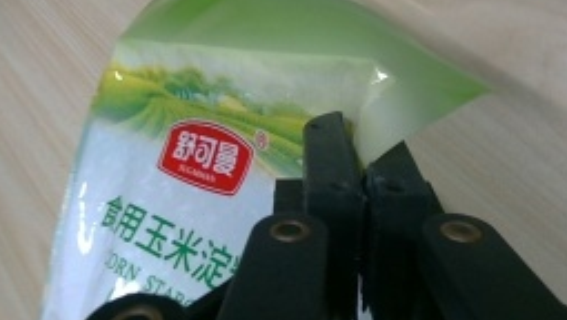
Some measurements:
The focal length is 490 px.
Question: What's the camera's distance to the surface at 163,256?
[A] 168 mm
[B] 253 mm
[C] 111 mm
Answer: [A] 168 mm

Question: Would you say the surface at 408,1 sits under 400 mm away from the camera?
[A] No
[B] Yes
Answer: [B] Yes

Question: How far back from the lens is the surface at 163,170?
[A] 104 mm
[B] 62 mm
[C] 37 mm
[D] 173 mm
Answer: [D] 173 mm

